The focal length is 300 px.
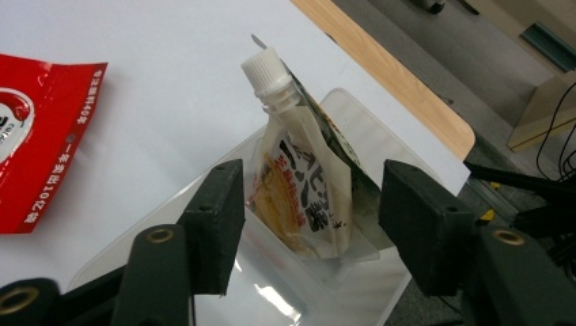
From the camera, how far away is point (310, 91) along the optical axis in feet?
1.122

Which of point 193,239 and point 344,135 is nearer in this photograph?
point 193,239

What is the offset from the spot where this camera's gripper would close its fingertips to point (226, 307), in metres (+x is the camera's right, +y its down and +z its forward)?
(-0.056, 0.105, 0.114)

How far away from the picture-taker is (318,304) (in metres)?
0.244

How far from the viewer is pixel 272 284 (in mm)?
243

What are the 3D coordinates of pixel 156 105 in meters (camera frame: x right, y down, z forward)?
(-0.125, -0.055, 0.283)

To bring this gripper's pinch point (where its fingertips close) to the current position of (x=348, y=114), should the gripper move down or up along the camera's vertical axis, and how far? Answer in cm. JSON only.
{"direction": "up", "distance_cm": 4.5}

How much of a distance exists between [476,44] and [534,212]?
0.983 m

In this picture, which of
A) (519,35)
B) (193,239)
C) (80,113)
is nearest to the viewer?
(193,239)

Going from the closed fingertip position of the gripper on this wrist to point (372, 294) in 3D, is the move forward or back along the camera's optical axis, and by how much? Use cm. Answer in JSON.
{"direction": "forward", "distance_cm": 10.6}

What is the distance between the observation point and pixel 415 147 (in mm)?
352

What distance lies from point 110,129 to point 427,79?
4.675 feet

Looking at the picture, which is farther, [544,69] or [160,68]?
[544,69]

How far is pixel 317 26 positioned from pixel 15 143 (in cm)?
36.7

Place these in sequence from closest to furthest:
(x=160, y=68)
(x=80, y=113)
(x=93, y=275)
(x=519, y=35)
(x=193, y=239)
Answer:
1. (x=193, y=239)
2. (x=93, y=275)
3. (x=80, y=113)
4. (x=160, y=68)
5. (x=519, y=35)

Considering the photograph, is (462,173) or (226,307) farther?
(462,173)

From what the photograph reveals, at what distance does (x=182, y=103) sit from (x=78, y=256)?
0.511 ft

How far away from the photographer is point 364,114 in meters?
0.233

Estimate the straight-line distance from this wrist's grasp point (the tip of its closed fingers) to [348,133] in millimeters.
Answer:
144

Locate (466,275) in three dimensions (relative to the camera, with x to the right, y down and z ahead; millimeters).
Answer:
(42, 27, 69)

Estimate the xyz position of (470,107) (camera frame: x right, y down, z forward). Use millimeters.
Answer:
(861, -256, 1376)

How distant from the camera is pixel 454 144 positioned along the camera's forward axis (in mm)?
401

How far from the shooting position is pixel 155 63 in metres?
0.301

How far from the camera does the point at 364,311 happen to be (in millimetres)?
210

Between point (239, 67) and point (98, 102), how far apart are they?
144mm

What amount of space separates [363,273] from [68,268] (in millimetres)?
227

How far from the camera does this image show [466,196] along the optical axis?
3.792 feet
